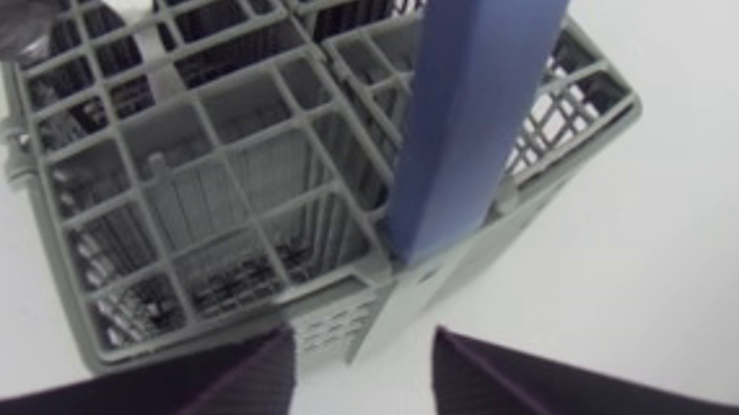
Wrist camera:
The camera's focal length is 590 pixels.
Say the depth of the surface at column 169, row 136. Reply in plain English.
In this image, the depth of the surface at column 169, row 136 is roughly 4.8 inches.

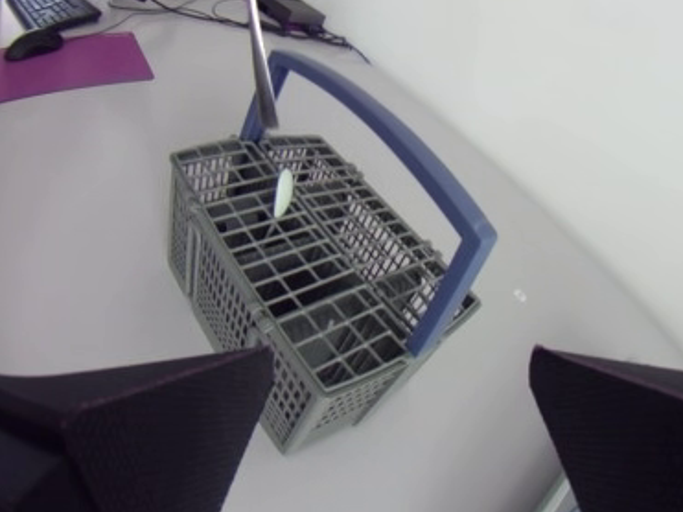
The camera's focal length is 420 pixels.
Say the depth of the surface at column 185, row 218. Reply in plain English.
In this image, the depth of the surface at column 185, row 218 is roughly 12.0 inches.

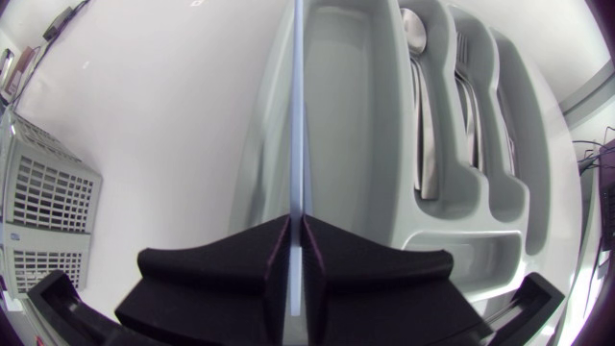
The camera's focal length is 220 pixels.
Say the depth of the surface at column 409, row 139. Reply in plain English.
In this image, the depth of the surface at column 409, row 139 is roughly 4.4 inches.

